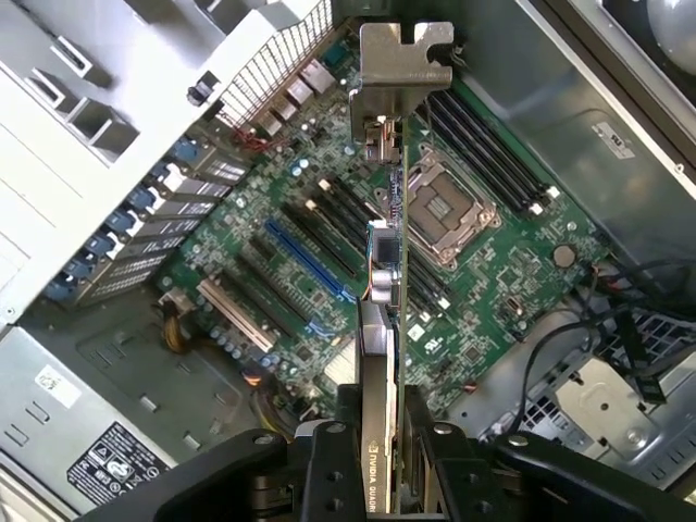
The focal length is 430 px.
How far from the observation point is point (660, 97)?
391 mm

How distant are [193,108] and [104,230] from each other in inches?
4.06

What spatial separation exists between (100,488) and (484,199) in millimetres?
357

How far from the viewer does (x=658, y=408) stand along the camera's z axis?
32.1cm

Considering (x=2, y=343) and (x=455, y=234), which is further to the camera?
(x=455, y=234)

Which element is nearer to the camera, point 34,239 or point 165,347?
point 165,347

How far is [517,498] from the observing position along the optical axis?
10.1 cm

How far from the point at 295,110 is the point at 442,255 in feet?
0.58

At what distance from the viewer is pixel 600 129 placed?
0.901ft

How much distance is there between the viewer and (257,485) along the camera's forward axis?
0.324 ft

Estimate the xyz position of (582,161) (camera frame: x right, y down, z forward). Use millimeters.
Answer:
(177, -79, 323)

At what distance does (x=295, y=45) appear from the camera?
0.29m

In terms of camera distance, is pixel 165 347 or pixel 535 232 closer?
pixel 165 347

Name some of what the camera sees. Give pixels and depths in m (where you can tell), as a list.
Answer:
- motherboard (273, 197): 0.380 m
- gpu (387, 271)
- bracket (404, 66): 0.113 m

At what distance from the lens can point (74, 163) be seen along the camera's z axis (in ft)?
1.31

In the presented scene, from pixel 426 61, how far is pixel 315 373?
0.33 meters

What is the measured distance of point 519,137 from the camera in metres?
0.37

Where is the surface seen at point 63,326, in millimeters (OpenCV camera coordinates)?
(-183, 39, 273)
